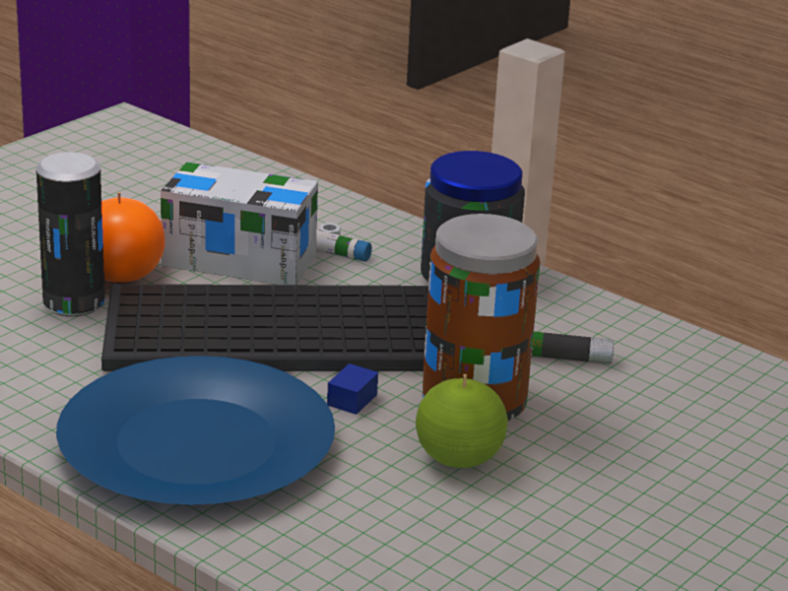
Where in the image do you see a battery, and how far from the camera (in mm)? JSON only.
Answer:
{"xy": [572, 348], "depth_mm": 1512}

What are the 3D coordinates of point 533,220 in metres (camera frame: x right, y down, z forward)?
(0.225, -0.122, 2.927)

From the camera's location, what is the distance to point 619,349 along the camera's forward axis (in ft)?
5.071

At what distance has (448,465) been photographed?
1.359 m

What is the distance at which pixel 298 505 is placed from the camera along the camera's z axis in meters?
1.318

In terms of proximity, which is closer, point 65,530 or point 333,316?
point 333,316

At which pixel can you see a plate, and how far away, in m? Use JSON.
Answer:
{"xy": [195, 429], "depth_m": 1.395}

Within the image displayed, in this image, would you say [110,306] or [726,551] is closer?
[726,551]

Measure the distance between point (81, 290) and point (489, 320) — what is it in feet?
1.236

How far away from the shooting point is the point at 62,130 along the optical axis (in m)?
1.905

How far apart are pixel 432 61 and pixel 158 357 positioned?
2715mm

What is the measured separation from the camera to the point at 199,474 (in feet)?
4.401

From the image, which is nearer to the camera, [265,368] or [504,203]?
[265,368]

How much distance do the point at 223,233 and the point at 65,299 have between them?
0.157 meters

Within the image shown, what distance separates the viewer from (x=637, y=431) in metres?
1.429

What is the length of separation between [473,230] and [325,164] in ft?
7.692

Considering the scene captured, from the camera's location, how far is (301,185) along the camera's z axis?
1.628 metres

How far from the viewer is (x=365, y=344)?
150.5 centimetres

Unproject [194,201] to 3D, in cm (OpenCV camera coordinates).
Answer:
(-17.7, -8.3, 160.3)
